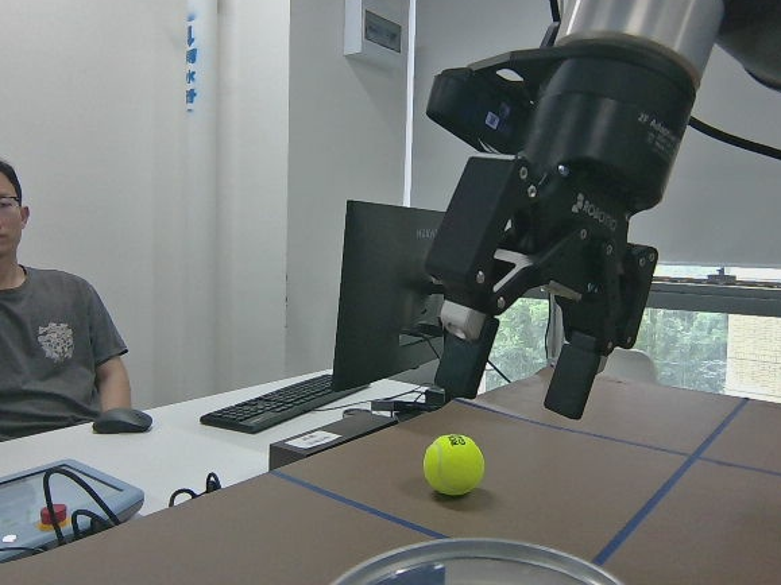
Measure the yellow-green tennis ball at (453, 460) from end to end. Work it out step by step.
Physical size ≈ 6.4 cm
Opposite edges: (453, 434), (453, 495)
Apparent size = 495 - 434 = 61 px
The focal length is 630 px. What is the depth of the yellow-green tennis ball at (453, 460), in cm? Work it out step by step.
Depth = focal length · physical size / apparent size = 630 · 6.4 / 61 = 66.1 cm
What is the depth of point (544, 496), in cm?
70.9
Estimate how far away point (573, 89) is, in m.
0.298
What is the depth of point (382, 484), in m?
0.734
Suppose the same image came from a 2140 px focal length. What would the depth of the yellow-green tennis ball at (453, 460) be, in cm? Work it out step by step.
Depth = focal length · physical size / apparent size = 2140 · 6.4 / 61 = 224.5 cm
